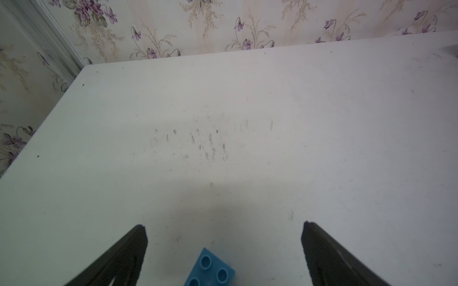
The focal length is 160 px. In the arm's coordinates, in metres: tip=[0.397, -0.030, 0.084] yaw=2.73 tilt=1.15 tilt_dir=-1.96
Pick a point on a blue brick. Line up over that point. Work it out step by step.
Blue brick: pixel (210, 272)
Going straight down, the gripper lands at: (231, 250)
Error right in the image ≈ -0.017 m
Error up in the image ≈ -0.016 m
Image right, in the arm's axes = (cos(yaw), sin(yaw)) = (cos(2.73), sin(2.73)) = (-0.916, 0.400)
Image up, in the arm's axes = (-sin(yaw), cos(yaw)) = (-0.400, -0.916)
Move = error right · image right + error up · image up = -0.017 · (-0.916, 0.400) + (-0.016) · (-0.400, -0.916) = (0.022, 0.008) m
Target = tip + move = (0.397, -0.030) + (0.022, 0.008) = (0.419, -0.022) m
Distance to move = √(0.022² + 0.008²) = 0.023 m
Lined up before the move (within 0.02 m)? 0.023 ≥ 0.02, so no
